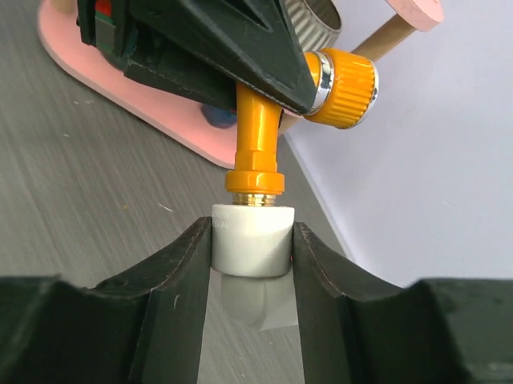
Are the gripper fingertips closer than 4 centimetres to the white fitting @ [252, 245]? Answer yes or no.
yes
